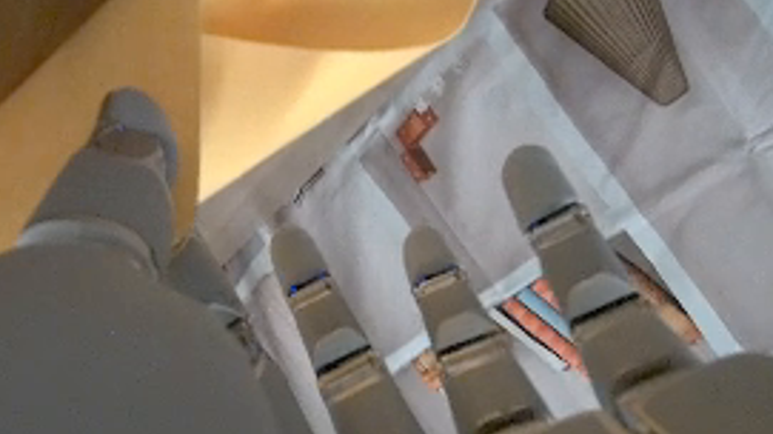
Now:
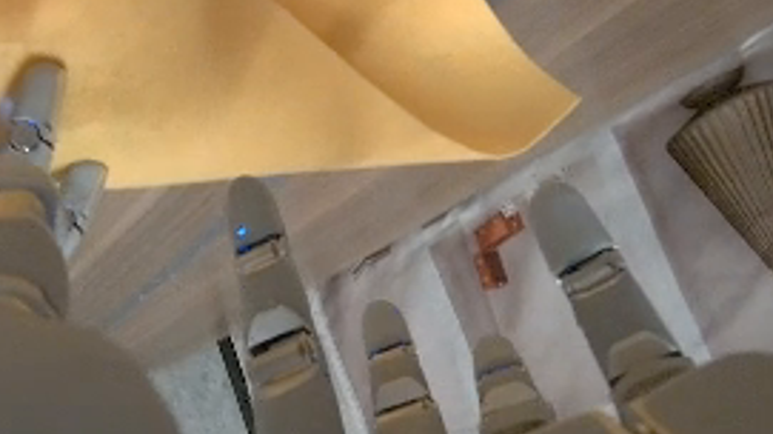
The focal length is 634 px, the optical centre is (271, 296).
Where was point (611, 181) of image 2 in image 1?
[504, 56]
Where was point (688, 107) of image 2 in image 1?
out of view
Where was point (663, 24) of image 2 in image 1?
out of view
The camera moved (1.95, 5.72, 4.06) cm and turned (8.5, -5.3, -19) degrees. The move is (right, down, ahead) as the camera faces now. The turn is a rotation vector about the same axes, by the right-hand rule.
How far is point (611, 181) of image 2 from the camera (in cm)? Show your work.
In image 1: (504, 56)
Lens distortion: small, but non-square pixels can throw off triangulation
Depth: about 49.6 cm
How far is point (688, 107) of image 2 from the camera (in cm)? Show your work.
In image 1: out of view, so can't triangulate
Depth: about 45.2 cm
